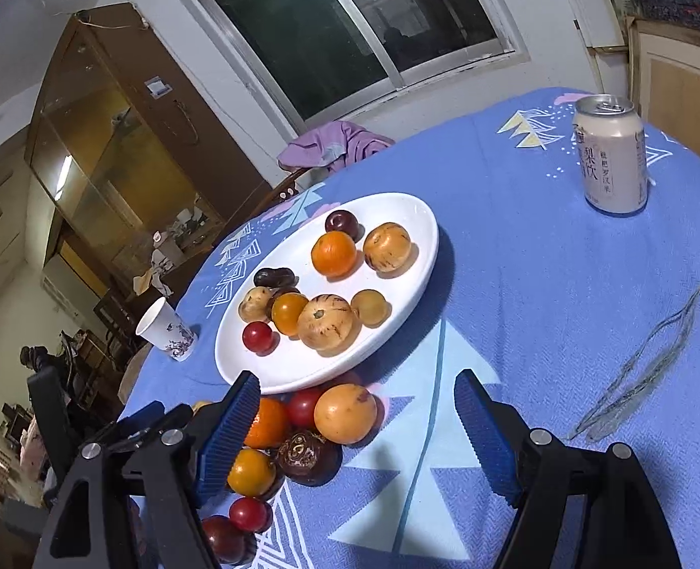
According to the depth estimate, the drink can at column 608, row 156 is 154 millimetres from the camera.
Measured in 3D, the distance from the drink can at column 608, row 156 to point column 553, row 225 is 83 millimetres.
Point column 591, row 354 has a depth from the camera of 138 millimetres.
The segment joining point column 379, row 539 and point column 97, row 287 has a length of 4587 millimetres.
